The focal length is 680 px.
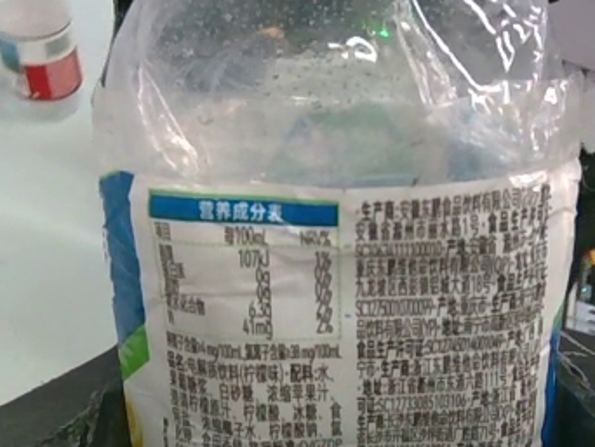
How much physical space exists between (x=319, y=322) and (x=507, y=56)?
3.9 cm

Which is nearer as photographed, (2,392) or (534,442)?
(534,442)

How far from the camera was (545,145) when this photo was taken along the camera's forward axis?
0.265ft

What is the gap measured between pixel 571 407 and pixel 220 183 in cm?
5.6

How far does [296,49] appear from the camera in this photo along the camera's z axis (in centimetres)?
7.9

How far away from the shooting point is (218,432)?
85 millimetres

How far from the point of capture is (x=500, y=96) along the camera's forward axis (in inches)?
3.12

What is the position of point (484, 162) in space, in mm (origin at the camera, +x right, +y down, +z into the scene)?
(22, -7, 77)

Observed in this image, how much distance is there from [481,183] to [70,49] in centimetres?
58.6

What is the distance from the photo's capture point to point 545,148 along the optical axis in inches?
3.17

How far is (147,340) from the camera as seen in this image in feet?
0.282

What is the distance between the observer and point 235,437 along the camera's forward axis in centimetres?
8.5

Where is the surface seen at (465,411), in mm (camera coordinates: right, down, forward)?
(21, 24, 83)

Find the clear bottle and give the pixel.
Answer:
(345, 331)

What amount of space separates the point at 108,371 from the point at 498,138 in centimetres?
6.6

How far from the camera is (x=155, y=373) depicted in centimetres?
8.7

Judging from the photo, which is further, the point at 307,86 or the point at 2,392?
the point at 2,392

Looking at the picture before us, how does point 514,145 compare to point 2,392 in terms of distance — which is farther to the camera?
point 2,392
